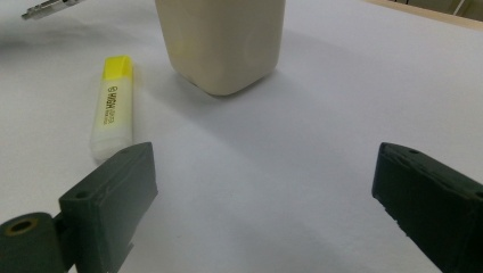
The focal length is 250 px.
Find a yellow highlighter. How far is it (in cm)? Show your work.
Pixel: (111, 137)
Edges: (96, 107), (131, 108)
Span in the image = √((131 - 96)² + (108 - 107)²) = 35 px
True span ≈ 2.4 cm
Distance from the camera = focal length × true span / span in the image = 250 × 2.4 / 35 = 17.1 cm
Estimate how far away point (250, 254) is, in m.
0.122
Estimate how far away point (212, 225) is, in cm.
13.2
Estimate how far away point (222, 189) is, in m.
0.147
